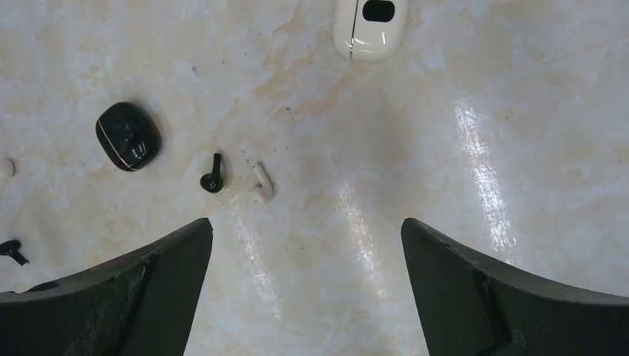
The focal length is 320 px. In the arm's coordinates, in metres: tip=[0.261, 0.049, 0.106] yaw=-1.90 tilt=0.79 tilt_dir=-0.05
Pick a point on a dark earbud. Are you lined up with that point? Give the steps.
Dark earbud: at (211, 179)
Where the gripper would land if lowered straight down: (342, 193)
Gap right in the picture ≈ -0.103 m
Gap up in the picture ≈ 0.008 m
Picture right, in the arm's axes = (cos(yaw), sin(yaw)) = (cos(-1.90), sin(-1.90)) = (-0.323, -0.946)
Picture up, in the arm's axes = (-sin(yaw), cos(yaw)) = (0.946, -0.323)
Move = gap right · picture right + gap up · picture up = -0.103 · (-0.323, -0.946) + 0.008 · (0.946, -0.323) = (0.041, 0.095) m
Target = tip + move = (0.261, 0.049) + (0.041, 0.095) = (0.302, 0.144) m
Distance to move = √(0.041² + 0.095²) = 0.103 m
Lined up (within 0.02 m)? 0.103 ≥ 0.02, so no
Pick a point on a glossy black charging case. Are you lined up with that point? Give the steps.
Glossy black charging case: at (127, 133)
Where the gripper would land if lowered straight down: (342, 193)
Gap right in the picture ≈ -0.165 m
Gap up in the picture ≈ 0.045 m
Picture right, in the arm's axes = (cos(yaw), sin(yaw)) = (cos(-1.90), sin(-1.90)) = (-0.323, -0.946)
Picture up, in the arm's axes = (-sin(yaw), cos(yaw)) = (0.946, -0.323)
Move = gap right · picture right + gap up · picture up = -0.165 · (-0.323, -0.946) + 0.045 · (0.946, -0.323) = (0.096, 0.142) m
Target = tip + move = (0.261, 0.049) + (0.096, 0.142) = (0.357, 0.191) m
Distance to move = √(0.096² + 0.142²) = 0.171 m
Lined up (within 0.02 m)? 0.171 ≥ 0.02, so no
